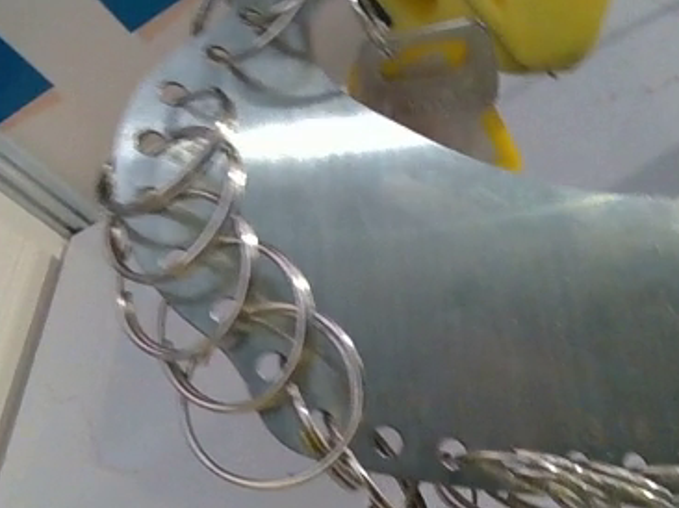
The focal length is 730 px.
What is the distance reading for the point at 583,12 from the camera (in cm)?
12.5

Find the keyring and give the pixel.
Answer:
[603, 325]

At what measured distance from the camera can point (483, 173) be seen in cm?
11.3

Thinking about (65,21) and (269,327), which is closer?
(269,327)

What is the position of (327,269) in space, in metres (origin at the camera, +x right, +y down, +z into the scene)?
(-0.002, 0.002, 0.101)

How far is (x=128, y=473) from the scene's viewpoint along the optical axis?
1.814 ft

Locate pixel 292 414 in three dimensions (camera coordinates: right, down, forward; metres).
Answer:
(-0.006, 0.021, 0.095)

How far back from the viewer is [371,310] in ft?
0.33

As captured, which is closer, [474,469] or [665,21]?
[474,469]

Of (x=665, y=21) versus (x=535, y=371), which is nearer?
(x=535, y=371)

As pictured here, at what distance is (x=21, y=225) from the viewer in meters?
0.86

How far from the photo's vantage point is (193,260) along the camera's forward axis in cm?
9.8

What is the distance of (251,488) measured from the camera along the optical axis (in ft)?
1.52

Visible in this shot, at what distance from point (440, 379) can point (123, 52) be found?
73.2 centimetres

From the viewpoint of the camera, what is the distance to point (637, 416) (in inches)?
4.03

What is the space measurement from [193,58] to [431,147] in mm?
37

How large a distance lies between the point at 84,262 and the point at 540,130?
51.9 cm
